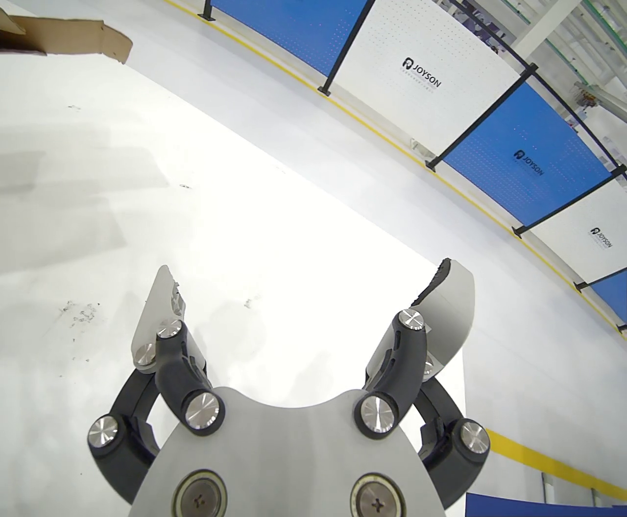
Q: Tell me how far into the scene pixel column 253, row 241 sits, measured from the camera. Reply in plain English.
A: I'd say 0.28 m.
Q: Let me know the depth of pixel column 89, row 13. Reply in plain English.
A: About 1.52 m from the camera.
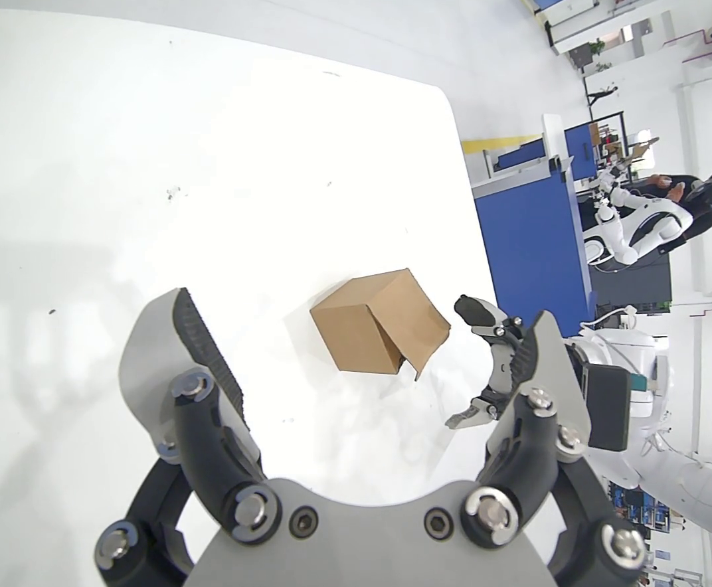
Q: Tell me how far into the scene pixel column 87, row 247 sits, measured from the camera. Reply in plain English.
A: I'd say 0.21 m.
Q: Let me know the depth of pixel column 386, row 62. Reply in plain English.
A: About 1.79 m from the camera.
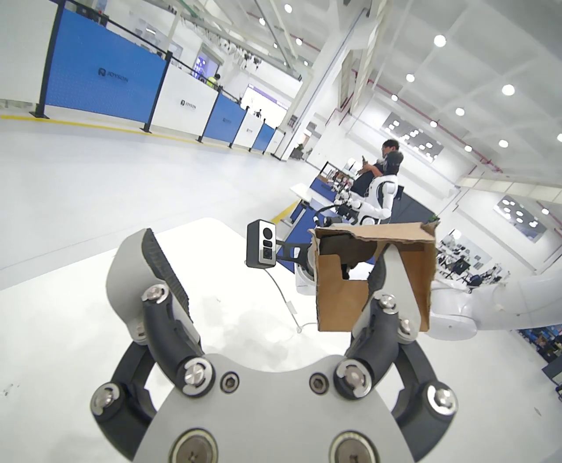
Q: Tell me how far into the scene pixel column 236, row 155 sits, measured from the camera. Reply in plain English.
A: I'd say 4.96 m.
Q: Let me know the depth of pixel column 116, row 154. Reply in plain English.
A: About 2.13 m from the camera.
